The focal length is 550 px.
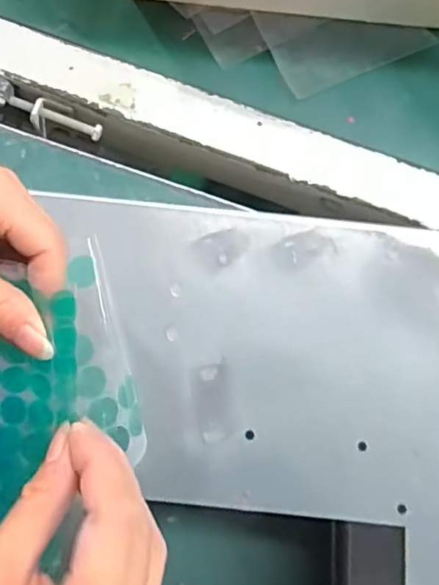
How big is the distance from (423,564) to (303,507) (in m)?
0.065

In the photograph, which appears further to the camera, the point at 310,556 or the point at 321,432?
the point at 310,556

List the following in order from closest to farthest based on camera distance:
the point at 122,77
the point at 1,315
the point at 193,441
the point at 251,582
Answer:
the point at 1,315
the point at 193,441
the point at 122,77
the point at 251,582

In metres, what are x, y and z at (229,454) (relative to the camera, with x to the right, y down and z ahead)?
(0.003, 0.079, 0.327)

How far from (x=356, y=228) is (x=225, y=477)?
15.3cm

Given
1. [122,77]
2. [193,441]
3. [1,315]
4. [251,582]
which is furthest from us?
[251,582]

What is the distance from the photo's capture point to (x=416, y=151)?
0.482 m

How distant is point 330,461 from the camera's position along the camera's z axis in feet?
1.099

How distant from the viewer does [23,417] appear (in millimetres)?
252

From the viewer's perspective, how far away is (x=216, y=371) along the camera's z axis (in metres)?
0.324

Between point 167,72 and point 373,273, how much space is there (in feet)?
0.784

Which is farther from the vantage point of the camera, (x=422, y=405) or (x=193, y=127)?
(x=193, y=127)

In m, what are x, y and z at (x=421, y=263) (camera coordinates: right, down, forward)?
(0.114, -0.022, 0.339)

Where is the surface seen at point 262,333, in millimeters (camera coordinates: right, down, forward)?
(22, 18, 328)

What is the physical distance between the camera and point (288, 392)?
331 mm

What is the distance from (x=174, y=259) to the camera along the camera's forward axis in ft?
1.039

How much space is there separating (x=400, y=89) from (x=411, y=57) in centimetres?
3.0

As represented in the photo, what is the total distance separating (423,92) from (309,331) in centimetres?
27.3

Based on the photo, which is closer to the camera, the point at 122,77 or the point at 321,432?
the point at 321,432

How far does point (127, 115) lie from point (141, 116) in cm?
1.1

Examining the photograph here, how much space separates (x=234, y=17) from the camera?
447 millimetres

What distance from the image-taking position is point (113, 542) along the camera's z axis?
208 millimetres

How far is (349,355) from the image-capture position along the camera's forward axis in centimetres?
33.5
